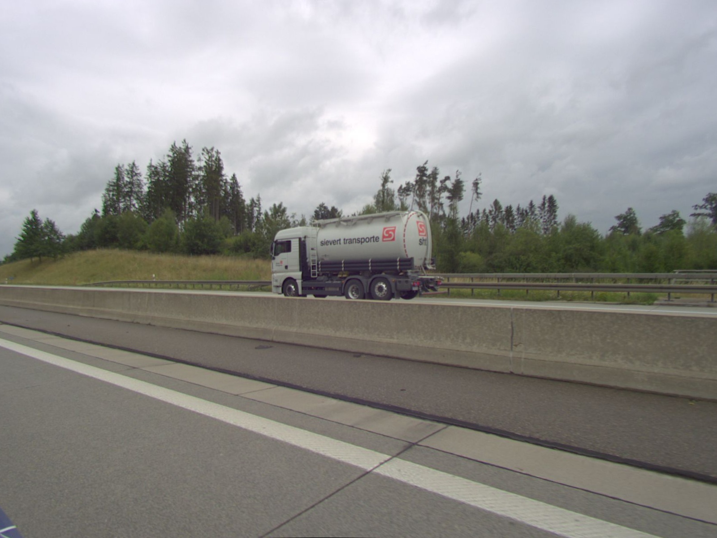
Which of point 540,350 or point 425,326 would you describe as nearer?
point 540,350

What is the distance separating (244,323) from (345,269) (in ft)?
36.6

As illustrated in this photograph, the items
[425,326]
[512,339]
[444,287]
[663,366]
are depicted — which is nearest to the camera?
[663,366]

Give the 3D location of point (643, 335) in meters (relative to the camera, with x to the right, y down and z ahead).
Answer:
(3.34, 0.76, 5.53)

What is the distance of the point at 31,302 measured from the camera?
713 inches

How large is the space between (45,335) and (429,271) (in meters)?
13.1

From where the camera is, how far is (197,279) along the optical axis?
44143mm

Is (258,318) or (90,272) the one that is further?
(90,272)

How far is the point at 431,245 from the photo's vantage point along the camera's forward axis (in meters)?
17.3

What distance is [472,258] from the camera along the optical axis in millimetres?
17964

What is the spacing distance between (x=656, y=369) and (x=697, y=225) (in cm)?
8423

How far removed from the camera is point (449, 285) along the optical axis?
16837 mm

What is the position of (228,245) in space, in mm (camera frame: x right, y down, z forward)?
(-19869, -3581, 66836)

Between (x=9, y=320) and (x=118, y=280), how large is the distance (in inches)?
1686

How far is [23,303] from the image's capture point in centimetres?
1869

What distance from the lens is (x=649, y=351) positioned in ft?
18.0

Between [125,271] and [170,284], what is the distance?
2271 centimetres

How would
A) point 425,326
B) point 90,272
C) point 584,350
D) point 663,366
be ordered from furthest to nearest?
point 90,272 → point 425,326 → point 584,350 → point 663,366

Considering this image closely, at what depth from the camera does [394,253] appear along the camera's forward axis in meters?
18.4

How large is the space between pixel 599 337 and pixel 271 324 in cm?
592

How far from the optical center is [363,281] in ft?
64.7

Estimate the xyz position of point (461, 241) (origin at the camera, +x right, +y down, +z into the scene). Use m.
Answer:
(3.85, -0.99, 17.23)

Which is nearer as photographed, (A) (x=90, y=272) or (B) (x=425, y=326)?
(B) (x=425, y=326)
